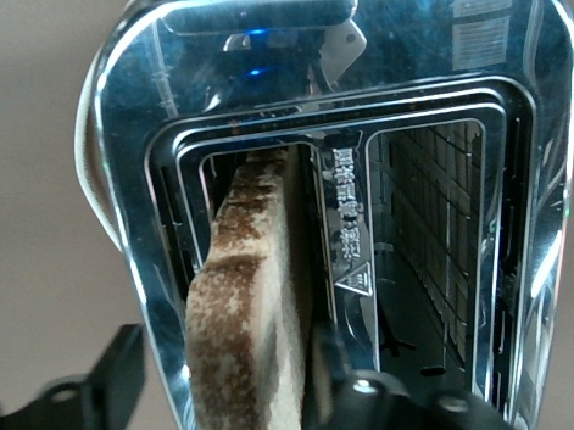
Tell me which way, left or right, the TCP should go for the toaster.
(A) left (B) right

(B) right

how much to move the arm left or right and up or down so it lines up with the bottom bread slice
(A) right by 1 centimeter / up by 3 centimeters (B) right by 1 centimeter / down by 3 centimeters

(A) right by 1 centimeter / up by 3 centimeters

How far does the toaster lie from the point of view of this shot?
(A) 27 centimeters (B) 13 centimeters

(B) 13 centimeters

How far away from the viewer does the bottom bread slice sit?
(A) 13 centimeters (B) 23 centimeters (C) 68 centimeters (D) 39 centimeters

(A) 13 centimeters

